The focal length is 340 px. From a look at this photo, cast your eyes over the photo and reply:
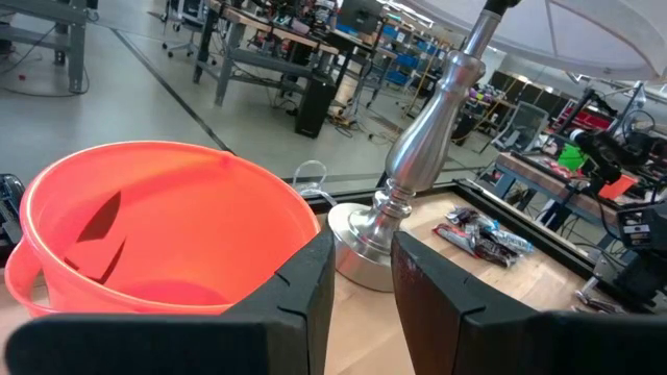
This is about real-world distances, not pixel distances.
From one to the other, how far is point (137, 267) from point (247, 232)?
8.5 centimetres

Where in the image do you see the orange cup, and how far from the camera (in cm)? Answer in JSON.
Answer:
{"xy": [156, 229], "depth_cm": 24.8}

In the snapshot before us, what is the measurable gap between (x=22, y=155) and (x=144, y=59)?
98.64 inches

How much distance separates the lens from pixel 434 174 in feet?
1.165

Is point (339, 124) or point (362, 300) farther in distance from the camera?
point (339, 124)

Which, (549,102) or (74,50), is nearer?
(74,50)

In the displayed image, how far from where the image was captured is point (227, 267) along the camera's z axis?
276 millimetres

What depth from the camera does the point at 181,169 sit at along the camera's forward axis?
0.785 feet

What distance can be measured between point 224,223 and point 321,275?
0.206 metres

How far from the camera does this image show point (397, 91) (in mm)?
4882

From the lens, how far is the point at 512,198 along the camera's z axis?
1.881 metres

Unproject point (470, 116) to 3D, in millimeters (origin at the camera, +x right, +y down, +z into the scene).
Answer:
(1720, -947, 4298)

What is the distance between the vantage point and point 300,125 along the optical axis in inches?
141.43

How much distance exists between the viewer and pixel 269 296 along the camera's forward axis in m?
0.065

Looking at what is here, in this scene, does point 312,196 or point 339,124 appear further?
point 339,124

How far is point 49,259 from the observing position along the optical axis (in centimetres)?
12.5

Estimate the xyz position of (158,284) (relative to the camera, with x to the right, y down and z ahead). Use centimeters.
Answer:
(-14.0, 7.5, 26.6)

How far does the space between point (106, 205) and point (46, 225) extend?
0.150 feet
